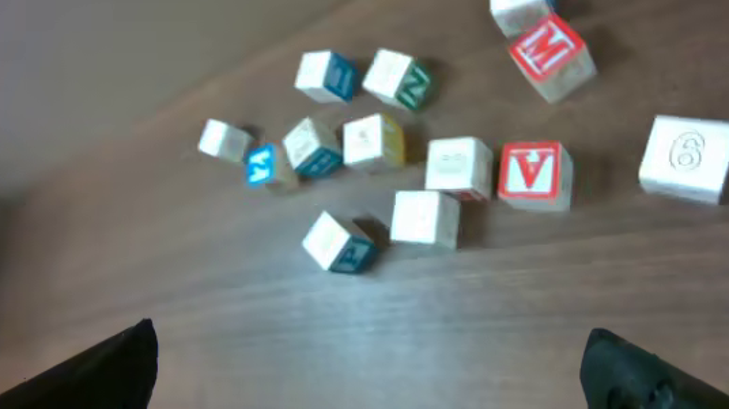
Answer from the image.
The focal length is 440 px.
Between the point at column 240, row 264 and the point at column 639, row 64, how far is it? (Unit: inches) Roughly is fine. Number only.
13
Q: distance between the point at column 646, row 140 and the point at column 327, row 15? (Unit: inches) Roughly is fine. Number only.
11
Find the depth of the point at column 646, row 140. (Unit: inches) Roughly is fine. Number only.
9
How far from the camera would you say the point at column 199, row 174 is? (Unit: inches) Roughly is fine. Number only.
18
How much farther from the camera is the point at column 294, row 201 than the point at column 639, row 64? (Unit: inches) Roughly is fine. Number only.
5
